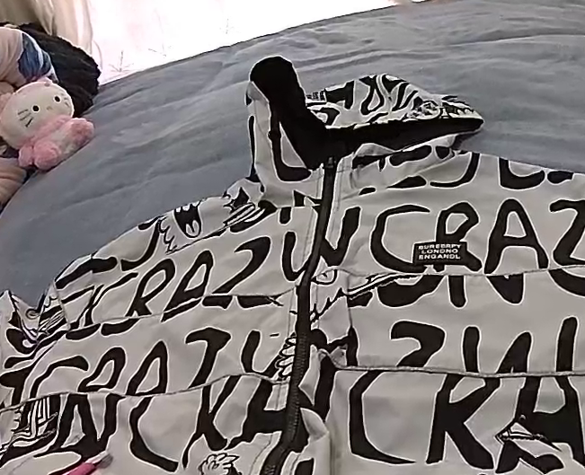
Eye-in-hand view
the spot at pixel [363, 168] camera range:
23.4 inches.
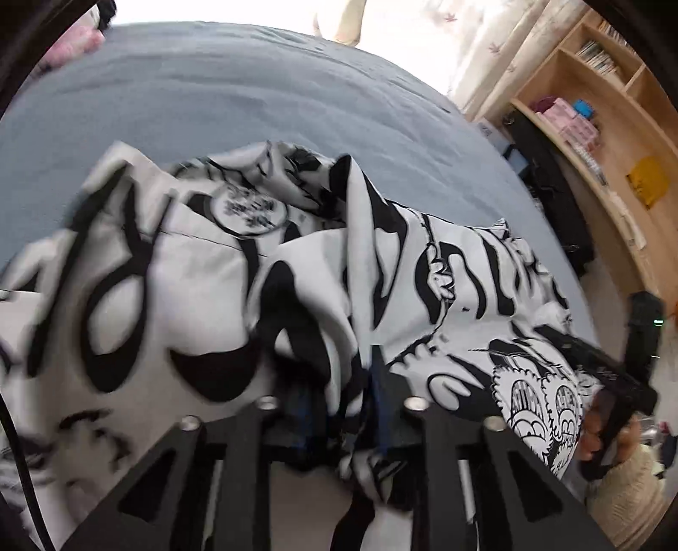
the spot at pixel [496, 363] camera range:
9.0 inches.
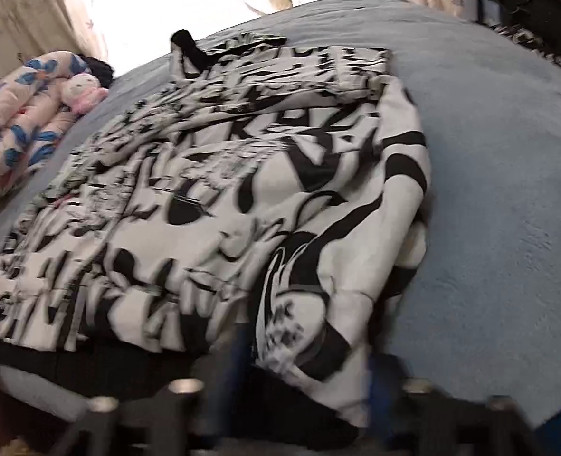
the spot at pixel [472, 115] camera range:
8.6 inches.
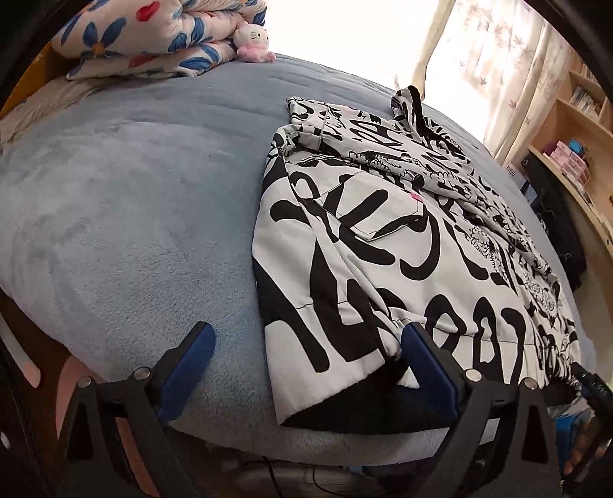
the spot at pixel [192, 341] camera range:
3.4 inches.
